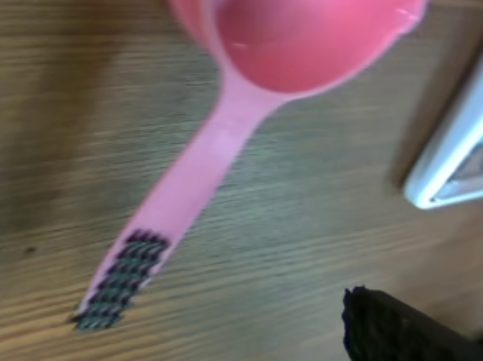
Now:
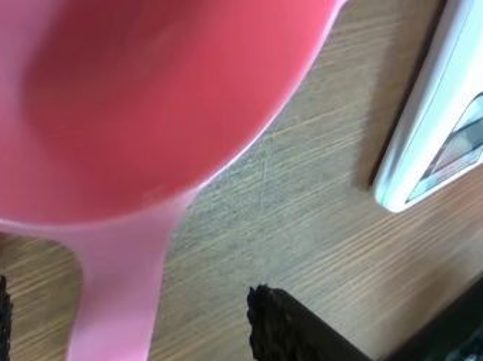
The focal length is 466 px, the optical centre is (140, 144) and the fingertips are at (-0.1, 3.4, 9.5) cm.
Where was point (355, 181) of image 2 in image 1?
[390, 176]
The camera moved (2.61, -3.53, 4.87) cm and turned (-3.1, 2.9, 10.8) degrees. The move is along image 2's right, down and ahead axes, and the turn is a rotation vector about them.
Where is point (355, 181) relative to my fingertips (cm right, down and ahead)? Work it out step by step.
Match in image 1: (390, 176)
Lens distortion: small
Without the rotation = (390, 176) rotated by (3.1, -2.9, -10.8) degrees = (360, 106)
Parallax in y = 106 − 181 = -75 px
Pixels from centre = 106 − 144 = -38 px
Depth = (focal length × move down − pixels from centre × move ahead) / parallax = (466 × (-3.53) − (-38) × 4.87) / (-75) = (-1644.98 − (-185.06)) / (-75) = -1459.92 / (-75) = 19.5 cm
Right of the camera = (x − centre x) × depth / focal length = (355 − 140) × 19.5 / 466 = 9.0 cm
Down from the camera = (y − centre y) × depth / focal length = (181 − 144) × 19.5 / 466 = 1.5 cm
Offset = (right, down, depth) − fingertips = (9.0, 1.5, 19.5) − (-0.1, 3.4, 9.5) = (9.1, -1.9, 10.0) cm
Would the fingertips close on that exact spot? no
